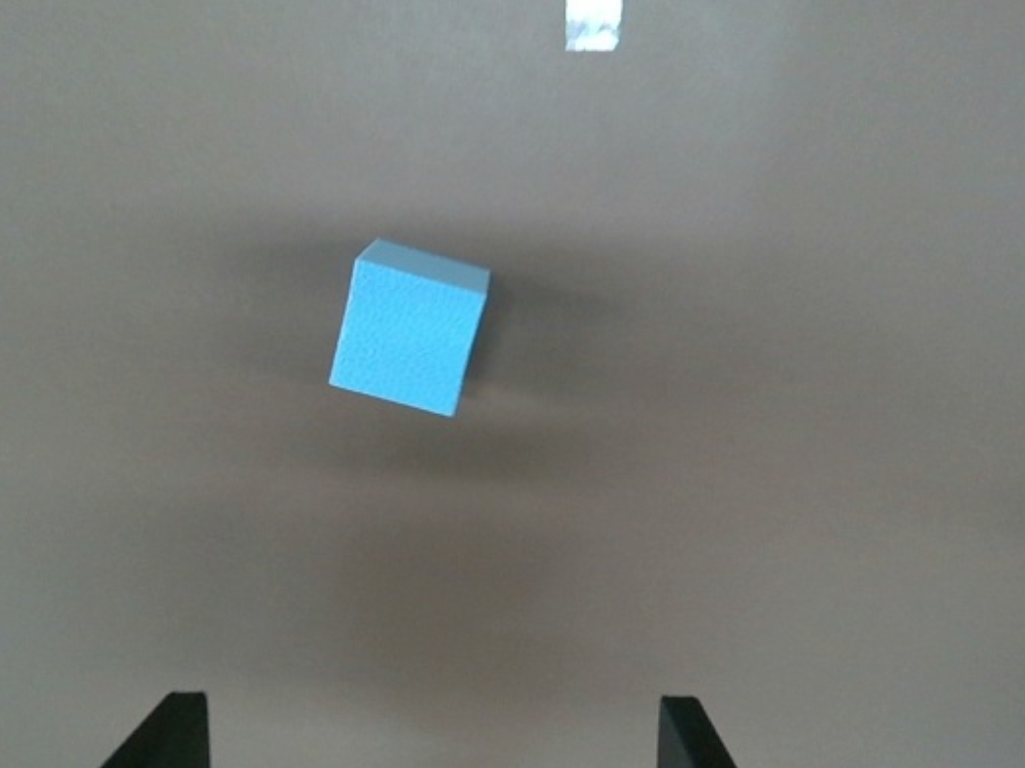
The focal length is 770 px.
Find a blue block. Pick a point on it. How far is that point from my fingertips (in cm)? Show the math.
Where the fingertips would meet: at (437, 710), depth ≈ 16.4 cm
Blue block: at (414, 304), depth ≈ 33.9 cm
Ahead = object depth - fingertip depth = 33.9 - 16.4 = 17.5 cm
Right of the fingertips ≈ -2.1 cm
Down from the fingertips ≈ -11.5 cm
Distance = √(ahead² + right² + down²) = √(17.5² + (-2.1)² + (-11.5)²) = 21.0 cm
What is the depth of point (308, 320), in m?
0.41
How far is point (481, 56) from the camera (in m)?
0.35
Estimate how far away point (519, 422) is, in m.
0.42
